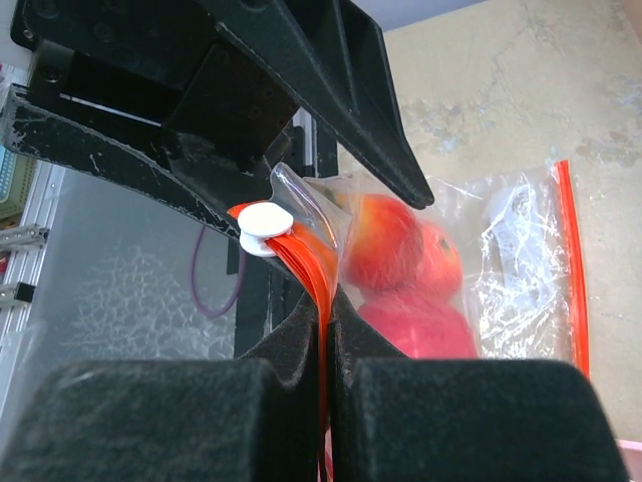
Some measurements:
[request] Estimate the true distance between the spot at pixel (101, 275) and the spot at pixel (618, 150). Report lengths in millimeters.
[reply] ~720 mm
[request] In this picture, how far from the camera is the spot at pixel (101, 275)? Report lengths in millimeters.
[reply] ~617 mm
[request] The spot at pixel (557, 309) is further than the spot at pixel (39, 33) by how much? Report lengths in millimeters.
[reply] ~281 mm
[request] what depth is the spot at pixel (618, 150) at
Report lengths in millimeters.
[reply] ~431 mm
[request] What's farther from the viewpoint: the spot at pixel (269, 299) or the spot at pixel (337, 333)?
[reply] the spot at pixel (269, 299)
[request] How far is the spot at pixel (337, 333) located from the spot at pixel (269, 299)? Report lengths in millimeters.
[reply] ~421 mm
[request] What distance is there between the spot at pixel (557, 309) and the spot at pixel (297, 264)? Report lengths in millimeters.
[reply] ~379 mm
